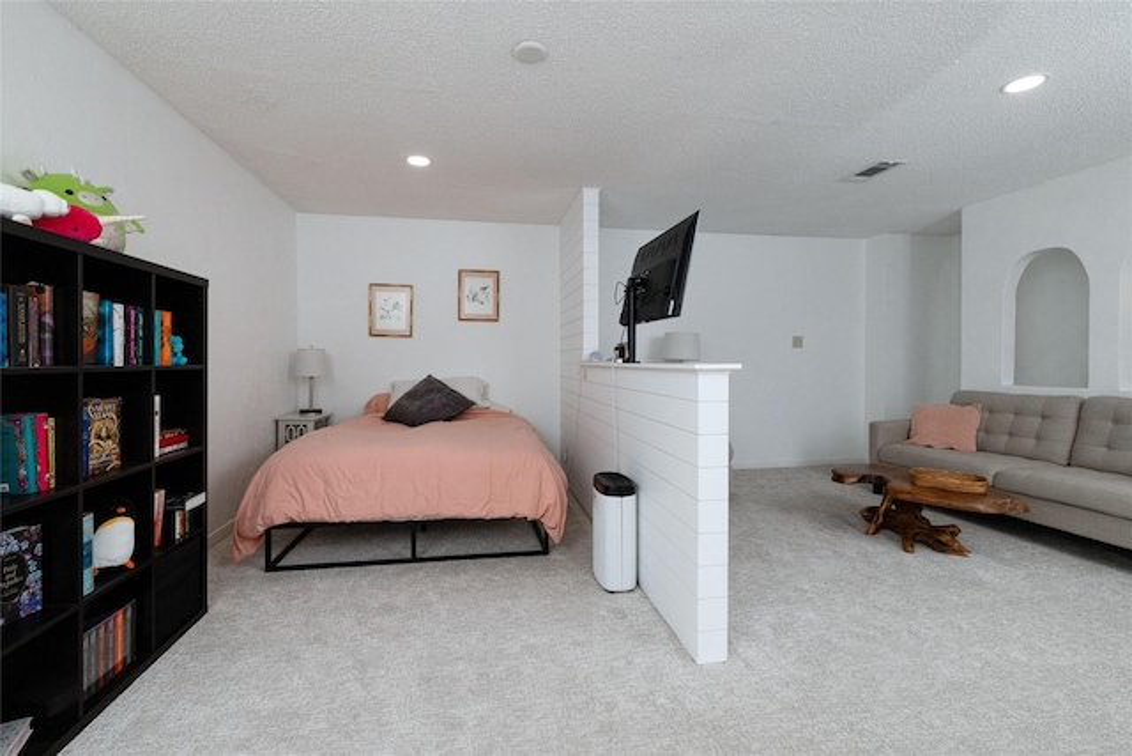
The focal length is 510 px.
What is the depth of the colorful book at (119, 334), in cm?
168.9
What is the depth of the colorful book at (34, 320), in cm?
138.5
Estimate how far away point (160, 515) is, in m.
1.908
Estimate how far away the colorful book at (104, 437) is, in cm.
166.3
